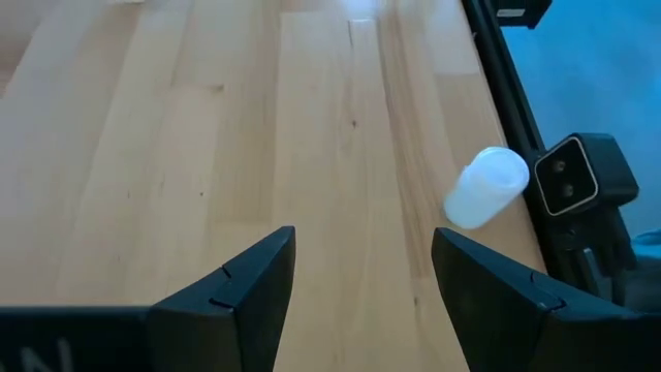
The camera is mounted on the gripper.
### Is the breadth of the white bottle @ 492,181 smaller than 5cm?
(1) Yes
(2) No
(1) Yes

